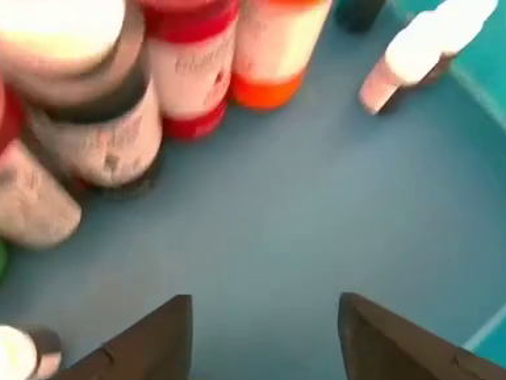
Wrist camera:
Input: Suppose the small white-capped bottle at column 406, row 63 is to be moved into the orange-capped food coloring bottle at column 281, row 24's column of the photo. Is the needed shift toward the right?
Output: No
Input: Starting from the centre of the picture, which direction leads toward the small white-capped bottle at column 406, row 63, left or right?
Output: Right
